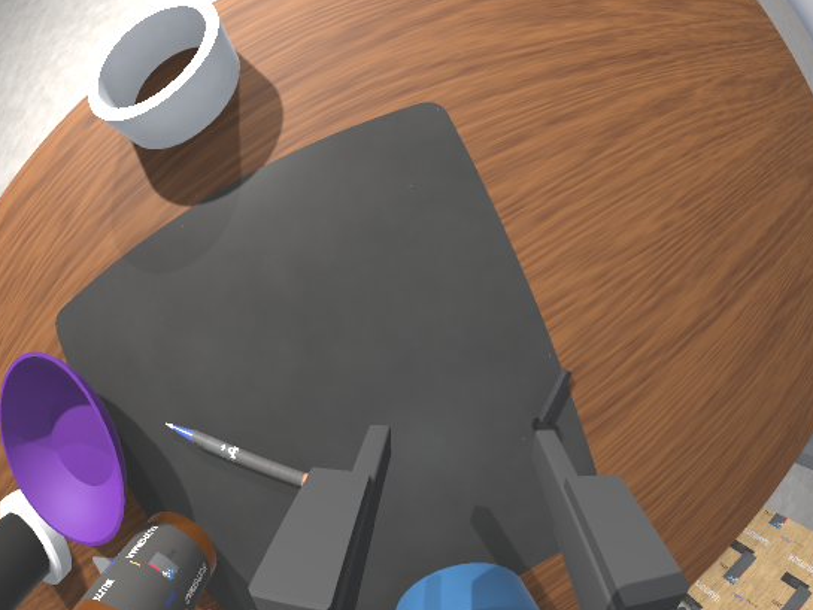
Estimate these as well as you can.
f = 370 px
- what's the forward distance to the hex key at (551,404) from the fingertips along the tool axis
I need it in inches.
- 3.0 inches
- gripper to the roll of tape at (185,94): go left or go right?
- left
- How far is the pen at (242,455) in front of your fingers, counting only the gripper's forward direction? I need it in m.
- 0.033 meters
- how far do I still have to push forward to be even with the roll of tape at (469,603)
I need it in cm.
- 1.2 centimeters
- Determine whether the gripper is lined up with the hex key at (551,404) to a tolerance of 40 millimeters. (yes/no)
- no
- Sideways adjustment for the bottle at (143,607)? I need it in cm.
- left by 15.8 centimeters
